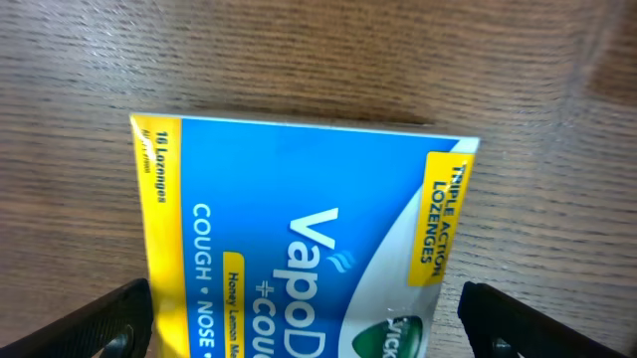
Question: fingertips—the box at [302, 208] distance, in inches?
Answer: 1.3 inches

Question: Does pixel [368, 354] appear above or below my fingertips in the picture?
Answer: below

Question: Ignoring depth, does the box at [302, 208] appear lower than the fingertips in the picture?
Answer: no

